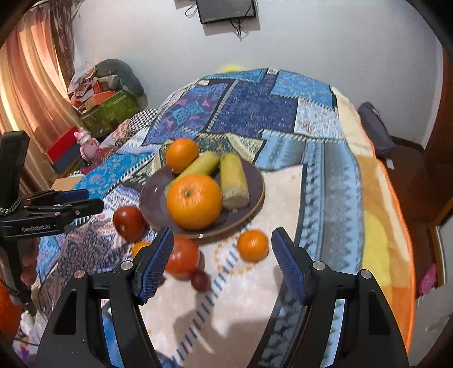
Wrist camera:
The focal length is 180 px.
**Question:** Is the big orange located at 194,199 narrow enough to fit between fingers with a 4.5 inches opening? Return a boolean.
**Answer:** true

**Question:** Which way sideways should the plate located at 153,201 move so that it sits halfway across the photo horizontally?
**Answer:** right

